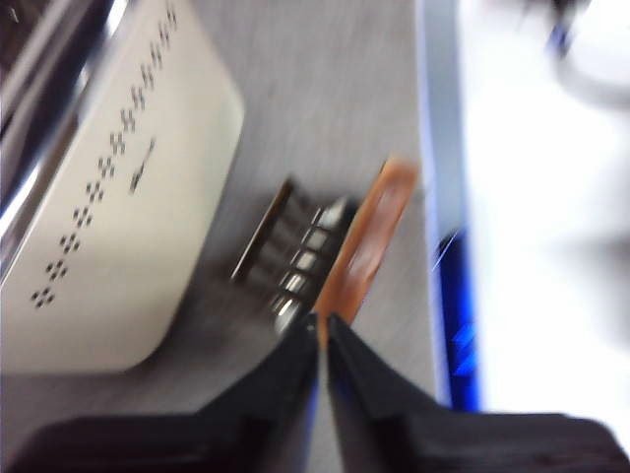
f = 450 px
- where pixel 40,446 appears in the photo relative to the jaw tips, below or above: below
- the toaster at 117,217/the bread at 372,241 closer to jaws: bread
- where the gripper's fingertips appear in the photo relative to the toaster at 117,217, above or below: below
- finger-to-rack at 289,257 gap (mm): 222
